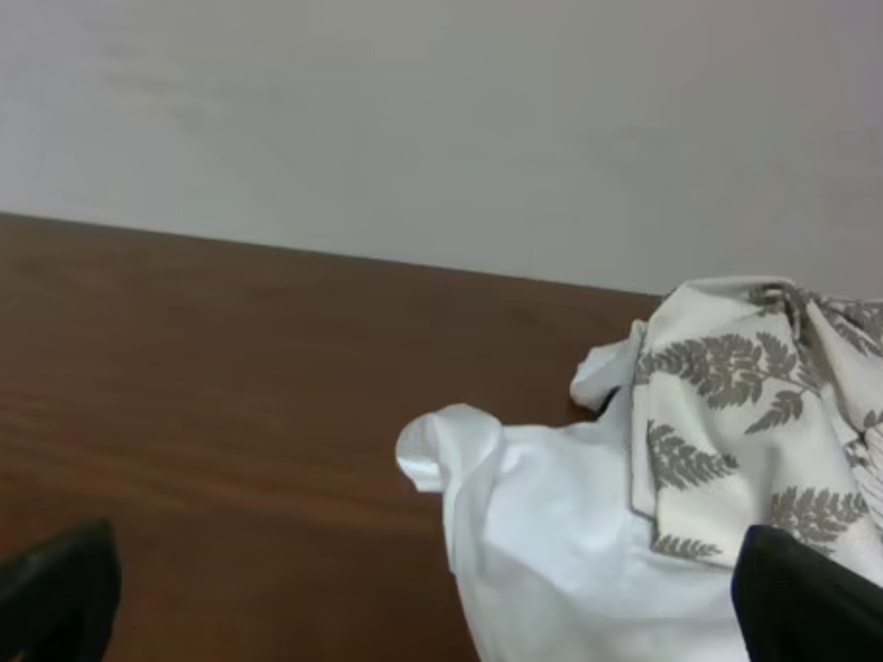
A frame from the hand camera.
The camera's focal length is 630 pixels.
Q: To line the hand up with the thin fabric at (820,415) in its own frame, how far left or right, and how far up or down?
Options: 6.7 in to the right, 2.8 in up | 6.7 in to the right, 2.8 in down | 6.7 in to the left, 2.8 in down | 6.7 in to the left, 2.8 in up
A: 6.7 in to the right, 2.8 in down
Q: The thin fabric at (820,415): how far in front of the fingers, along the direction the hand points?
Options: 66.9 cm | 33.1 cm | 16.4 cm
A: 16.4 cm
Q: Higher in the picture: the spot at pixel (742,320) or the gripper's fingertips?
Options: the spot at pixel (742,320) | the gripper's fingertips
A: the spot at pixel (742,320)
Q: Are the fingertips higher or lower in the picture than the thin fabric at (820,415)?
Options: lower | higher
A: lower
